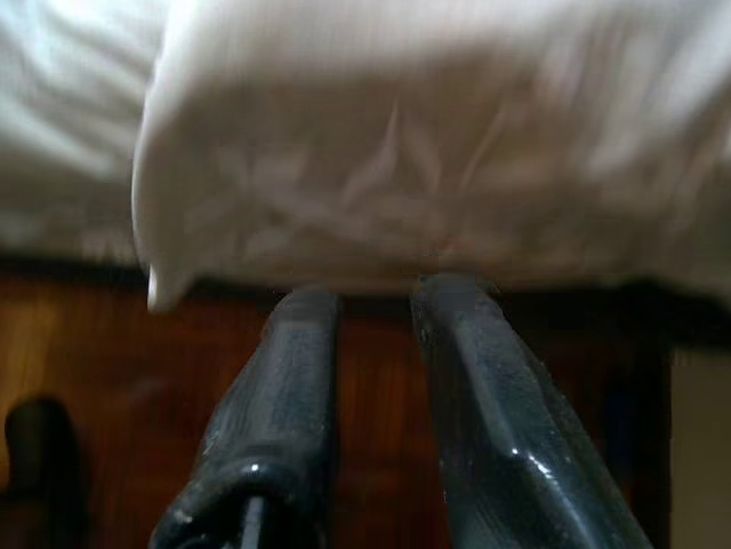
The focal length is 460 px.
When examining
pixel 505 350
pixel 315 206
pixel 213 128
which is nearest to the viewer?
pixel 505 350

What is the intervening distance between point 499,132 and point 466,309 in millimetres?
113

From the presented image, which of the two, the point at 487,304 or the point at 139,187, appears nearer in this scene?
the point at 487,304

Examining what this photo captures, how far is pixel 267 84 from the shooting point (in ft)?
0.499

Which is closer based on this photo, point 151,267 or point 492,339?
point 492,339

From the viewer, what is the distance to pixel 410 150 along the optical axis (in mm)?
178

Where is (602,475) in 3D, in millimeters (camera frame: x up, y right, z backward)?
(-26, 30, -55)

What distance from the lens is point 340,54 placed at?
0.143 m

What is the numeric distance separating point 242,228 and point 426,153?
0.318ft

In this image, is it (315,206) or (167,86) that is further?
(315,206)

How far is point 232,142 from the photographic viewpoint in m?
0.179

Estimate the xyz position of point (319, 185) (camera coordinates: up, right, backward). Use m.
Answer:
(0.035, -0.018, -0.199)

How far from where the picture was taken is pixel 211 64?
0.147 m

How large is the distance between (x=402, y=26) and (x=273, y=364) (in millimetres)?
119

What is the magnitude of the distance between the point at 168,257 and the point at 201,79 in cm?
9.2

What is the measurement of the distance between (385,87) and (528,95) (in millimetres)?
48

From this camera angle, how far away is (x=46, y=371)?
0.634 metres

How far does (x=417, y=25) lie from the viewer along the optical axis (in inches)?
5.50

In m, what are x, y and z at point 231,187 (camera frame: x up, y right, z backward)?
(0.035, -0.057, -0.200)

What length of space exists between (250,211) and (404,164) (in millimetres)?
77

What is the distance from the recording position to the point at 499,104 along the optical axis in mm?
157

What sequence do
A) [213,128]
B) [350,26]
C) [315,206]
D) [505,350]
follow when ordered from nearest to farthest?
[505,350]
[350,26]
[213,128]
[315,206]

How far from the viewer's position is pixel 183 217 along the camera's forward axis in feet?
0.674
